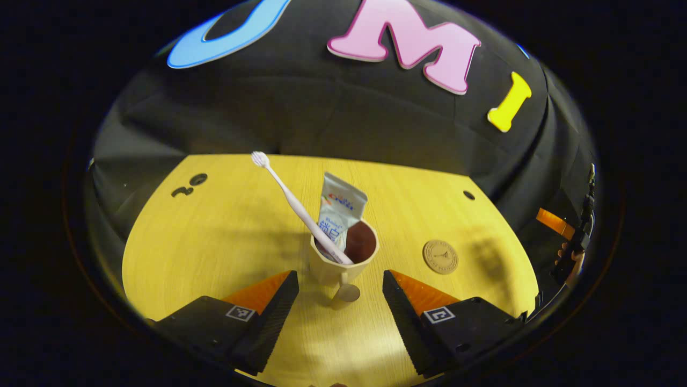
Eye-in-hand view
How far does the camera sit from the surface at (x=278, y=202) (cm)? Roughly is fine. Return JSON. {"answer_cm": 33}
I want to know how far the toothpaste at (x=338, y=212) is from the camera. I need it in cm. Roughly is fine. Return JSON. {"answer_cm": 17}
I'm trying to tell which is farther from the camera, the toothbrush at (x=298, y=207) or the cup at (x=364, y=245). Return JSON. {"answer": "cup"}
